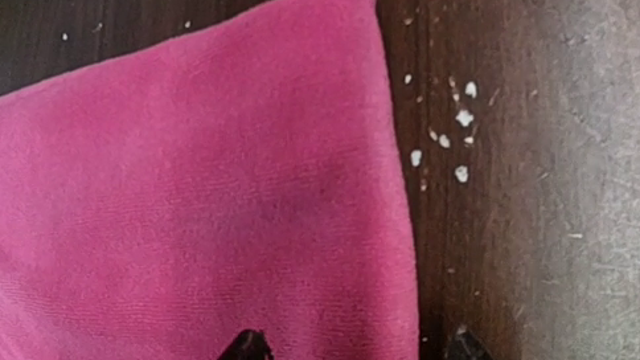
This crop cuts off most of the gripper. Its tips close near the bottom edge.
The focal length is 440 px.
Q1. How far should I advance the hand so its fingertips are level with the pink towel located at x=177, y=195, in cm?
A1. 4.7 centimeters forward.

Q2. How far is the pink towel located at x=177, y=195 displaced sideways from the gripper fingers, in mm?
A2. I'd say 55 millimeters left.

